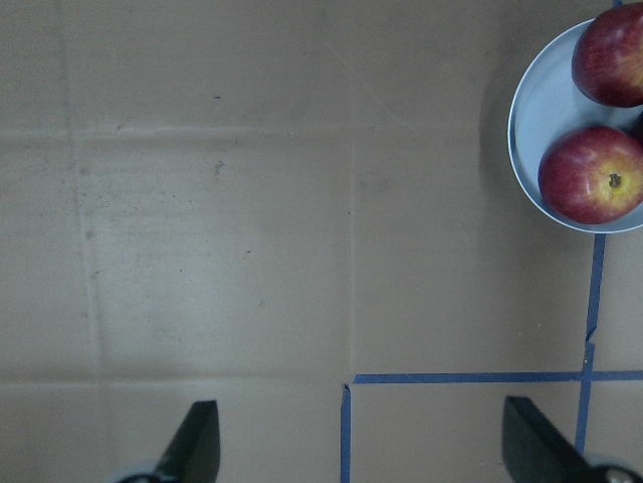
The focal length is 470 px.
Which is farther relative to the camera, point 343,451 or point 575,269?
point 343,451

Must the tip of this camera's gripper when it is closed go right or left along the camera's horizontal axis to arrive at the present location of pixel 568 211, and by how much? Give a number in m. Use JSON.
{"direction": "right", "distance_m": 0.187}

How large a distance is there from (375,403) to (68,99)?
1.315ft

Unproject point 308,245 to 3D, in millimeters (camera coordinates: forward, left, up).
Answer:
(434, 13, -2)

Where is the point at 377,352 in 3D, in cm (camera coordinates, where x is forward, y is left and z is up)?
(45.1, -5.3, -10.6)

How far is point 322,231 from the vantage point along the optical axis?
432 millimetres

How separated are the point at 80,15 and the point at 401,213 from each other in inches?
13.01

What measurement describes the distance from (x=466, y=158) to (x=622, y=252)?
0.173m

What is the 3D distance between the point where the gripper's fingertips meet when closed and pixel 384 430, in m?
0.334

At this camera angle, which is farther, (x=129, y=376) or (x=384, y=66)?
(x=129, y=376)

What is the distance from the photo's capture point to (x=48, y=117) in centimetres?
41.6

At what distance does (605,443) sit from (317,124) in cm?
42.5

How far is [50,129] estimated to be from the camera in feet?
1.369

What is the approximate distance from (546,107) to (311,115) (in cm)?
20.6

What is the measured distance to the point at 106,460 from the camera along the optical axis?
47.0 centimetres

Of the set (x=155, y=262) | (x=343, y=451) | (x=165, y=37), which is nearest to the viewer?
(x=165, y=37)

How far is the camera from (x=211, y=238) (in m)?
0.434

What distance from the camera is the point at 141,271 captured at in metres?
0.438

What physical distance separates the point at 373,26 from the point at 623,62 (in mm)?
196

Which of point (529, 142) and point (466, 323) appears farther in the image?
point (466, 323)

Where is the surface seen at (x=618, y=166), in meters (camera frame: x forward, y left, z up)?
(0.350, -0.222, 0.058)

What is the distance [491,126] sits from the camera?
0.417 metres

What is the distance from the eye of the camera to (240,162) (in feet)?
1.386

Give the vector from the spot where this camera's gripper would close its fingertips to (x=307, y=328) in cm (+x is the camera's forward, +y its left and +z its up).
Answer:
(28.7, 2.7, -2.4)

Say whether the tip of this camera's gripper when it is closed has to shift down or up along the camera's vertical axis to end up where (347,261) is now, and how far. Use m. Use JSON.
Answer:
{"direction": "up", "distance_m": 0.041}

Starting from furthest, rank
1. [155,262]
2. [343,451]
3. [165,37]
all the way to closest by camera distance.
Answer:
1. [343,451]
2. [155,262]
3. [165,37]

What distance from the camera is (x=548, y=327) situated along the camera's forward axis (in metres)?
0.447
